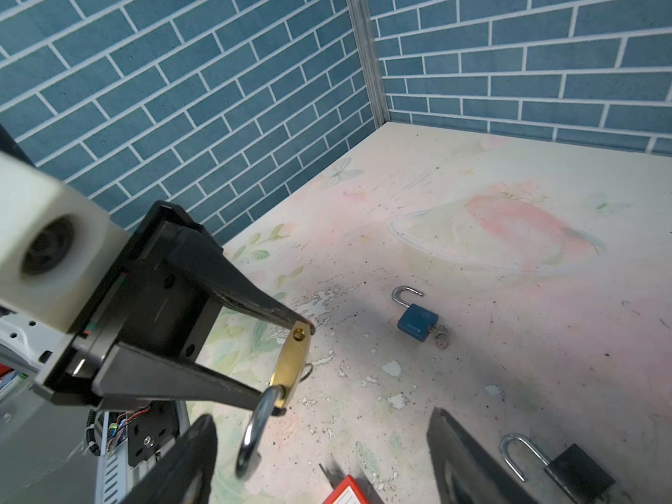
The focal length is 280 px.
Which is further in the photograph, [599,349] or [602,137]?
[602,137]

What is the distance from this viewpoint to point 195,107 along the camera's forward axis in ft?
1.920

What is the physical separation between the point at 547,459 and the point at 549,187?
35.4 centimetres

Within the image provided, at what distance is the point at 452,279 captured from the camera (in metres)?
0.392

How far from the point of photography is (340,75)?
750mm

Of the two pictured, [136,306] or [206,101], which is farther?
[206,101]

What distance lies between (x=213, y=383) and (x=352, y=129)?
2.662ft

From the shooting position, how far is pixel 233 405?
12.1 centimetres

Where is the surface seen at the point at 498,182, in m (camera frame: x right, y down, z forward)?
(0.266, -0.107, 0.493)

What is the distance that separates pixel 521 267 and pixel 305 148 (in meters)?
0.573

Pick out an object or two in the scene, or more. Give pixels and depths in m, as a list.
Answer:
- blue padlock (417, 322): 0.349 m

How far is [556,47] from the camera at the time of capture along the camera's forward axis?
471mm

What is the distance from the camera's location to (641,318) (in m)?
0.294

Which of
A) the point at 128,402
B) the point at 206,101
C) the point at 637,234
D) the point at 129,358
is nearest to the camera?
the point at 129,358

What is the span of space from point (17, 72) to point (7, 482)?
602 mm

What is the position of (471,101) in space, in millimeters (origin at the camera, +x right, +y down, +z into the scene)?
(282, -295, 629)

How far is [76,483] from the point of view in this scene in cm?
35.7

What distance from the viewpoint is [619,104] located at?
0.453 meters
